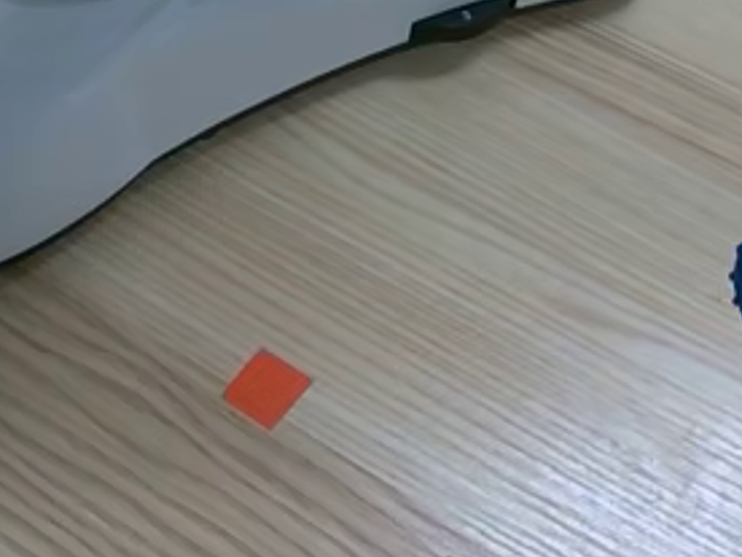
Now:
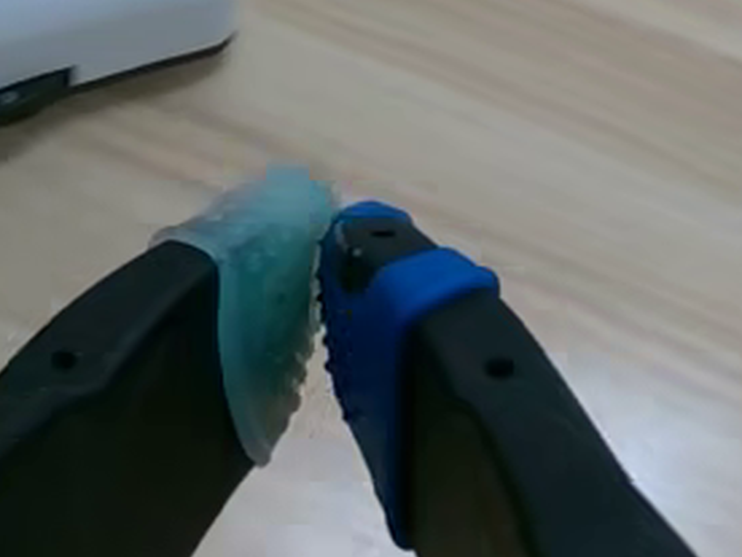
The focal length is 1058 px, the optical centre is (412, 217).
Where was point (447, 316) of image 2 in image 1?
on the gripper
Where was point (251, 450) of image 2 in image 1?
on the gripper
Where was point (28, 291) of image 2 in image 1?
[478, 190]
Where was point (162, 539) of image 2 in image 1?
on the gripper
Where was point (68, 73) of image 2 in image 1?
out of view
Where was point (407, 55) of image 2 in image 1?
out of view
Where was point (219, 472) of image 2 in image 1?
on the gripper
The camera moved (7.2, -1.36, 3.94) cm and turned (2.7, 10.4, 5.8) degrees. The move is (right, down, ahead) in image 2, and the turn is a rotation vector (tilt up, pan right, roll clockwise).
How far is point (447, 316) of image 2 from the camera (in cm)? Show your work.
Same point in image 1: it moves with the camera, so can't triangulate
Estimated depth ≈ 9.7 cm
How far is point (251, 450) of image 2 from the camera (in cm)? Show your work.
Same point in image 1: it moves with the camera, so can't triangulate
Estimated depth ≈ 11.9 cm
